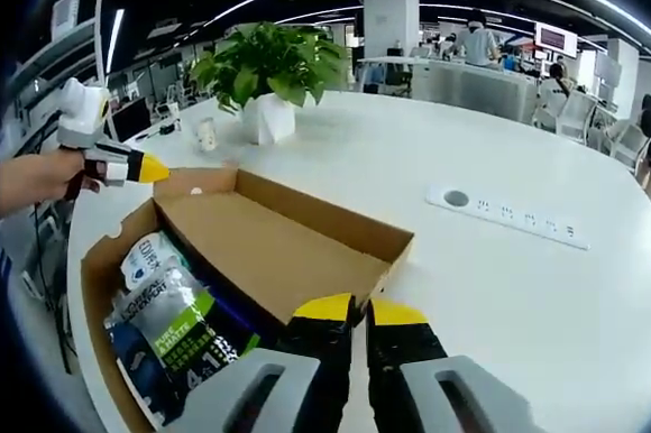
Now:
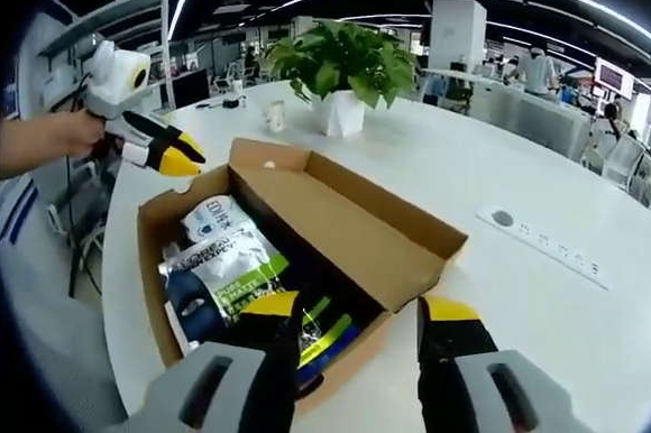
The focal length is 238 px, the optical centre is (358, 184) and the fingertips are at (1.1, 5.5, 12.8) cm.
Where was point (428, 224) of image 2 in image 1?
[369, 229]
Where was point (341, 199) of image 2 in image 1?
[274, 215]
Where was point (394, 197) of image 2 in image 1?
[328, 206]
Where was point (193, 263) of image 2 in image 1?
[131, 313]
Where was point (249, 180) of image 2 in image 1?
[171, 214]
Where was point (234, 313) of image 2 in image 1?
[173, 362]
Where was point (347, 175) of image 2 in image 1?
[275, 189]
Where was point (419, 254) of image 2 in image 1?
[361, 262]
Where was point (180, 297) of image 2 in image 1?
[125, 352]
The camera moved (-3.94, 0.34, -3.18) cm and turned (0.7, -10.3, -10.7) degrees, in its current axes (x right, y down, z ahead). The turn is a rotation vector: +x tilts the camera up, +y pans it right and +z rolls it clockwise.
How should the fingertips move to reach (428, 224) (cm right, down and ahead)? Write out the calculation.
Match in image 1: (369, 229)
Lens distortion: too large to triangulate
Depth ≈ 28.3 cm
Right of the camera ≈ 8.7 cm
Down from the camera ≈ 5.0 cm
Offset = (right, down, depth) − fingertips = (8.7, 5.0, 28.3) − (1.1, 5.5, 12.8) = (7.6, -0.5, 15.5) cm
If I closed now, would that point be between the fingertips? no
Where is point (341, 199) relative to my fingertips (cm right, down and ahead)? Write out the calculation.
Match in image 1: (274, 215)
Lens distortion: too large to triangulate
Depth ≈ 35.0 cm
Right of the camera = (x − centre x) × depth ÷ focal length = (341 − 358) × 35.0 ÷ 238 = -2.5 cm
Down from the camera = (y − centre y) × depth ÷ focal length = (199 − 184) × 35.0 ÷ 238 = 2.2 cm
Offset = (right, down, depth) − fingertips = (-2.5, 2.2, 35.0) − (1.1, 5.5, 12.8) = (-3.6, -3.3, 22.2) cm
If I closed now, would that point be between the fingertips? no
